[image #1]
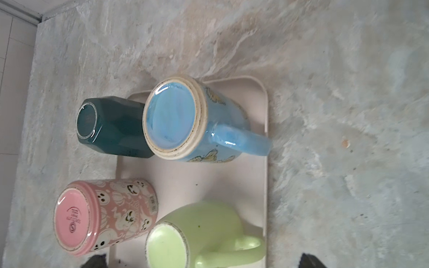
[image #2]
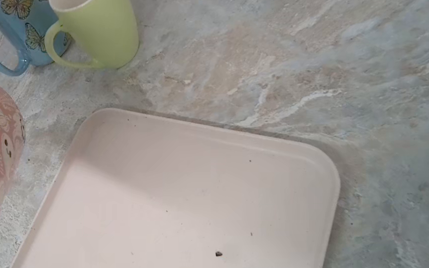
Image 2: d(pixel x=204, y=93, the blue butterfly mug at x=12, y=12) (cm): 25.9
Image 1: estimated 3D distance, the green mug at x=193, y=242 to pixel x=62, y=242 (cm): 18.4
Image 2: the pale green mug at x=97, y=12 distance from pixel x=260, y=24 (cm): 18.3
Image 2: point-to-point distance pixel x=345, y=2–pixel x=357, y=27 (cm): 3.4
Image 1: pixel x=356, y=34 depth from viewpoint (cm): 28.2
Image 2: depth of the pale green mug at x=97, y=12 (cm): 34.9
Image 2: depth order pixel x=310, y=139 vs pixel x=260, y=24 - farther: pixel x=260, y=24
